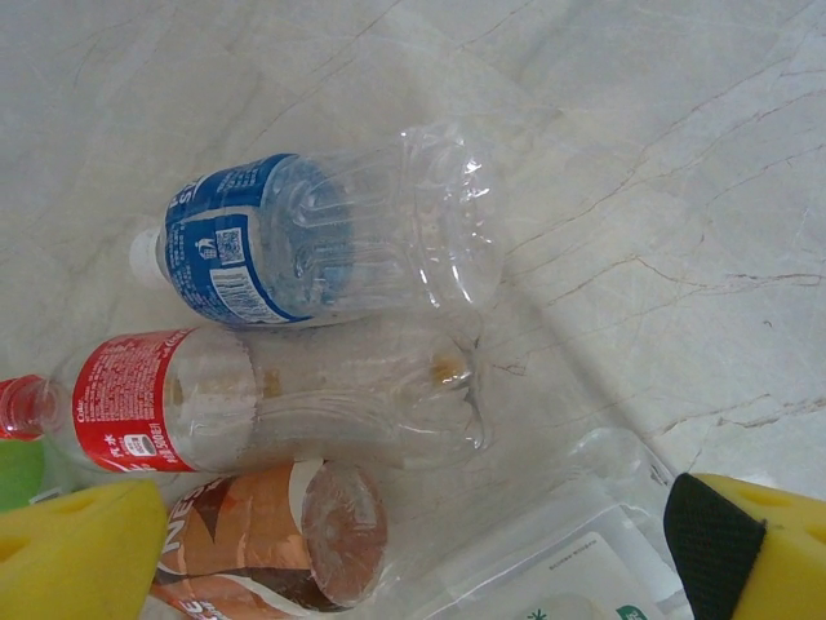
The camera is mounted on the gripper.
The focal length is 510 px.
Q: To push the red-labelled bottle at (260, 402) out of the shot without it ever being centred, should the camera turn left or right?
A: Right
Q: If the robot must leave behind whichever item appears nearer the top of the photo, which of the brown-labelled bottle at (272, 530) or the blue-labelled bottle at (311, 247) does it take?
A: The brown-labelled bottle
Q: With scissors working down from the picture's top, which of the brown-labelled bottle at (272, 530) or the red-labelled bottle at (260, 402) do they reach first?
A: The red-labelled bottle
Q: If the photo were read like a map with north at the top, which of the red-labelled bottle at (260, 402) or the blue-labelled bottle at (311, 247) would be further north?
A: The blue-labelled bottle
